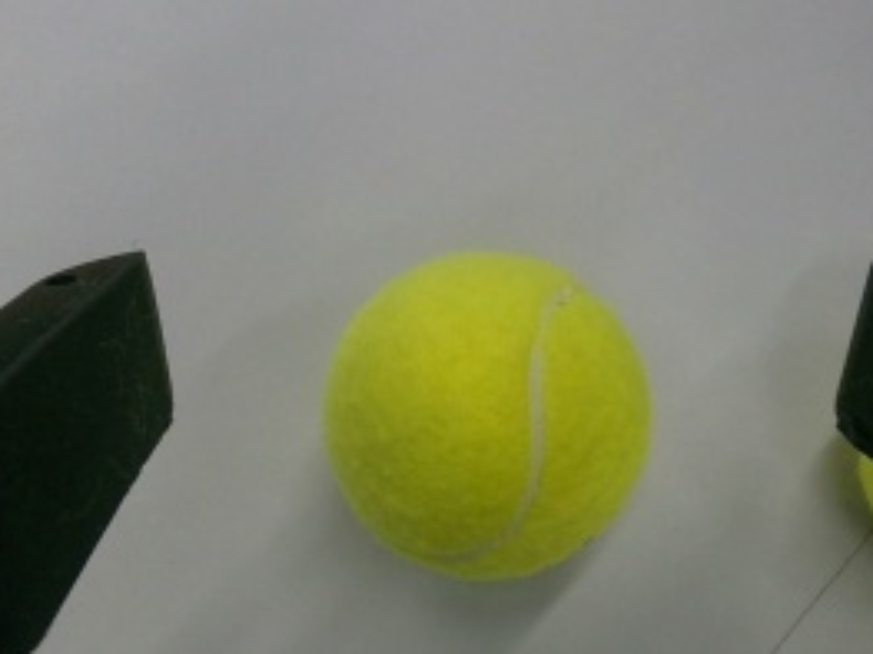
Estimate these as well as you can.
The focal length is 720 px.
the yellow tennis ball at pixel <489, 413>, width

About 2.4 in.

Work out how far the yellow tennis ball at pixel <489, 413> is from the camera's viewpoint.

About 4.7 in.

